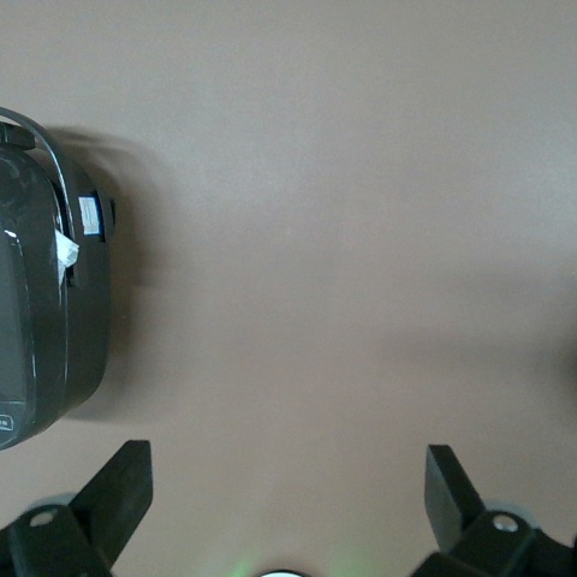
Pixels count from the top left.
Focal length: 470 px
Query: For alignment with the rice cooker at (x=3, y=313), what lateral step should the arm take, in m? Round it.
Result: left: 0.32
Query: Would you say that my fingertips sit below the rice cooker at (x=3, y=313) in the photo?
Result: yes
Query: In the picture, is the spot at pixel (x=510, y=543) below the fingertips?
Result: yes
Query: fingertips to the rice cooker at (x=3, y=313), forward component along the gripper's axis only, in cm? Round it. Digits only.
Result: 32
